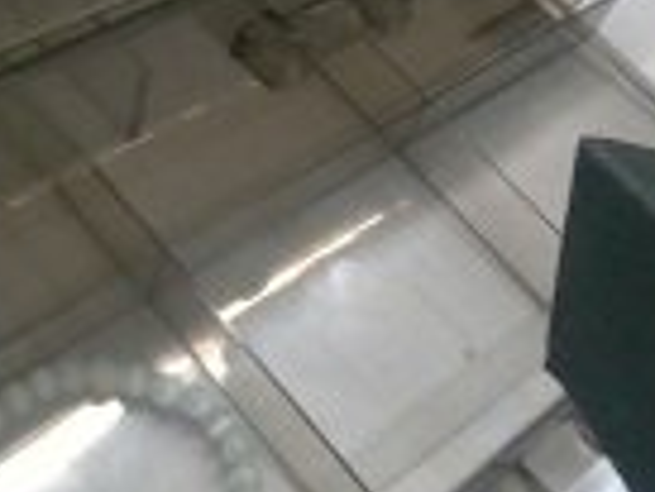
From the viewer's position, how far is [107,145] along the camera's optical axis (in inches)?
6.60

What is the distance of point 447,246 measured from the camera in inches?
9.06

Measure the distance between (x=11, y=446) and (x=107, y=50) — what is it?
0.073 m

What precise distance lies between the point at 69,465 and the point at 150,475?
14 millimetres

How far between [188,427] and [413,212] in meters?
0.075

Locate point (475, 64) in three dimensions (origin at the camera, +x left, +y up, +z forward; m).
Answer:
(-0.034, 0.042, 0.251)

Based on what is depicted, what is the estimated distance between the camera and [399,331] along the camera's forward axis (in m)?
0.213

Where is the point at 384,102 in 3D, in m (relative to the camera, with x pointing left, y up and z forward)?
(-0.012, 0.031, 0.234)

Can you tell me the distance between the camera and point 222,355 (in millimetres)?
199

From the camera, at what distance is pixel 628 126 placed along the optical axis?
268 mm

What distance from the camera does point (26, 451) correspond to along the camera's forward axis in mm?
176

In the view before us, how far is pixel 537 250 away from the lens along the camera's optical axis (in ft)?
0.777

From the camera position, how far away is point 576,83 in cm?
27.3

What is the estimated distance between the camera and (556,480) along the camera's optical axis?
0.659ft

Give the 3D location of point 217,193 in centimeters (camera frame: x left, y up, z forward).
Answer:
(2.3, 1.1, 21.3)

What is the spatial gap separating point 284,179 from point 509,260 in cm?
5.3
